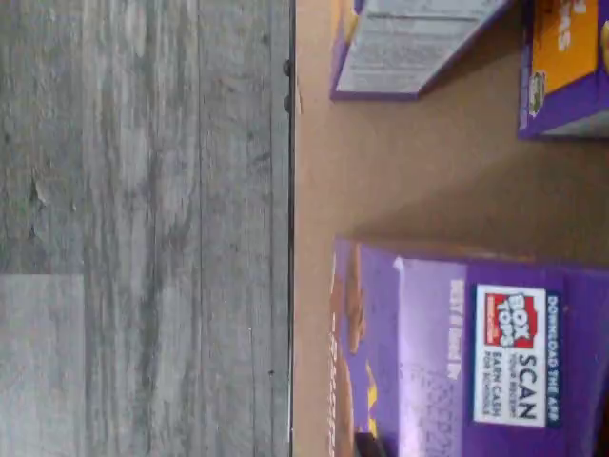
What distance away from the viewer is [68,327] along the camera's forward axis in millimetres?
380

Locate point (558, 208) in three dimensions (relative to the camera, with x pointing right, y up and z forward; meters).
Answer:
(0.136, 0.017, 0.321)

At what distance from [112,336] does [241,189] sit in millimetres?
129

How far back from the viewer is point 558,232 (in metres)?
0.32

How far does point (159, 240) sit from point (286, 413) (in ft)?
0.47

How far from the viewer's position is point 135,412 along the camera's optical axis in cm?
38.5

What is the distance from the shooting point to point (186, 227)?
382 millimetres

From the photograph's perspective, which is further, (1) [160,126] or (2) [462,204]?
(1) [160,126]

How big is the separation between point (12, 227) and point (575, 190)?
34.6 centimetres

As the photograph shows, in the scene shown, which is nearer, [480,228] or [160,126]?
[480,228]

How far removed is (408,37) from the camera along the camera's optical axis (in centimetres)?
20.7

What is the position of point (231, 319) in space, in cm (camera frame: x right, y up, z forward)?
(-5.5, -5.4, 38.6)

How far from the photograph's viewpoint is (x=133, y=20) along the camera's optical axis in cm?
37.5

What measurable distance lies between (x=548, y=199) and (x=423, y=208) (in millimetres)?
69

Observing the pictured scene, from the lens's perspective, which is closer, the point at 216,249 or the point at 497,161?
the point at 497,161

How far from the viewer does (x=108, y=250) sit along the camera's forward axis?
0.38m

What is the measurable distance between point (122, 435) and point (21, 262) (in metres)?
0.13

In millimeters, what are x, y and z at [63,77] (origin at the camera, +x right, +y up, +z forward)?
(-162, 104, 375)

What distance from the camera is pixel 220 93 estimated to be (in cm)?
38.0

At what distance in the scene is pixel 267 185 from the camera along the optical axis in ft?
1.26

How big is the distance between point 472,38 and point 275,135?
0.630 ft
